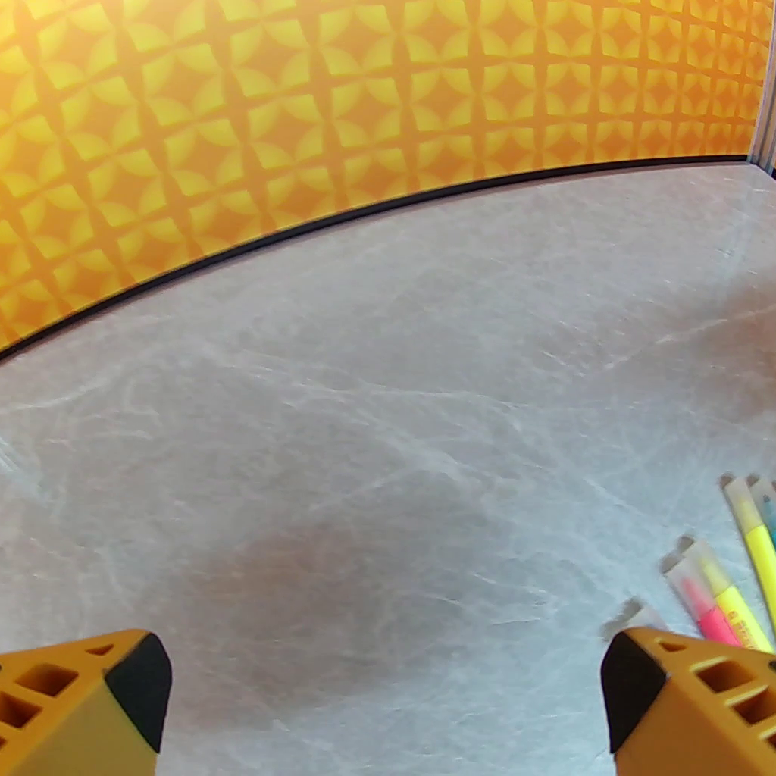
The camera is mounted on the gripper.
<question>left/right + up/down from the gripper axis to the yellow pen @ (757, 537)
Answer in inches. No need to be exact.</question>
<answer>Right by 9 inches / down by 4 inches.</answer>
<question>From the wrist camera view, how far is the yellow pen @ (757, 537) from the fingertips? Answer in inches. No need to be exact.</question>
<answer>11 inches.</answer>
